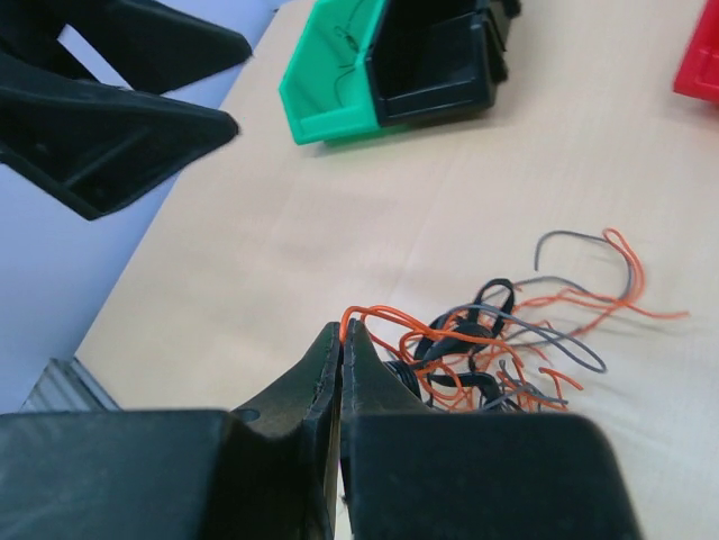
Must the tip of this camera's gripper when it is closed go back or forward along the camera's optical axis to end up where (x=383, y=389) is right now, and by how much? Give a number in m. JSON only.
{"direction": "back", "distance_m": 0.062}

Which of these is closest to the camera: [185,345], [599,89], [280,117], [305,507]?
[305,507]

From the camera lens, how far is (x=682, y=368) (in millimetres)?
255

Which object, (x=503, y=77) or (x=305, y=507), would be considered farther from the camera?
(x=503, y=77)

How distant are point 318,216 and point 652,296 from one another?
327mm

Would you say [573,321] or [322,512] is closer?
[322,512]

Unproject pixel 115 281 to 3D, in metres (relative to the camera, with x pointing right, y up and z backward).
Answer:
(-0.419, -0.015, -0.750)

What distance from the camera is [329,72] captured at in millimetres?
552

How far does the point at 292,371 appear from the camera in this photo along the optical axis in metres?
0.099

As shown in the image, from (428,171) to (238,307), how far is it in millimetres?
258

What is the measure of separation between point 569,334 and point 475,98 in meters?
0.222

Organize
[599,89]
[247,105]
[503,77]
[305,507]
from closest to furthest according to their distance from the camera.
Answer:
[305,507] < [599,89] < [503,77] < [247,105]

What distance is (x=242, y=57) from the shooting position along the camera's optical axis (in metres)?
0.240

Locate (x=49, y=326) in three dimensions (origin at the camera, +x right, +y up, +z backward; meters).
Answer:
(-0.495, -0.085, -0.698)

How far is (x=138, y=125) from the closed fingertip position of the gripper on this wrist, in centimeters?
12.8

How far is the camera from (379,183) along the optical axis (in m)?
0.464

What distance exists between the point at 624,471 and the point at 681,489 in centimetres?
2.6

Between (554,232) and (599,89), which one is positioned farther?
(599,89)

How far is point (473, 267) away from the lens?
1.182ft

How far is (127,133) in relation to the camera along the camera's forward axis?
19.1 centimetres

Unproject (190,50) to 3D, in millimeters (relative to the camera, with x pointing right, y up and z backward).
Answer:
(-91, 119, -235)

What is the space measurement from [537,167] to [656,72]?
0.112 meters

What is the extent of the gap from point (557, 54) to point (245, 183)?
1.337 ft

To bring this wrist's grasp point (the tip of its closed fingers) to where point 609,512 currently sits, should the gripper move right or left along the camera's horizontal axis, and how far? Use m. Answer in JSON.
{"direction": "right", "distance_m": 0.022}

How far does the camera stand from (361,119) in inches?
18.60

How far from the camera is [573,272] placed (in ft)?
1.029

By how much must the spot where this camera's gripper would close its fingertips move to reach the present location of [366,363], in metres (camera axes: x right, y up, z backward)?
(0.006, -0.002, 0.047)
